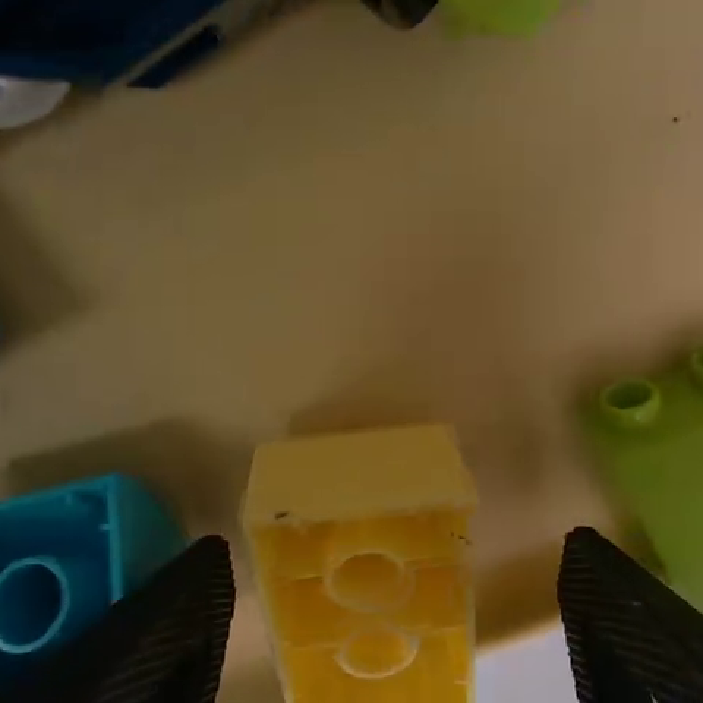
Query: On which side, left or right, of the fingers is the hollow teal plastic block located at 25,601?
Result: left
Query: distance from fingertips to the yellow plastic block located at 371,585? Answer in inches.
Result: 0.3
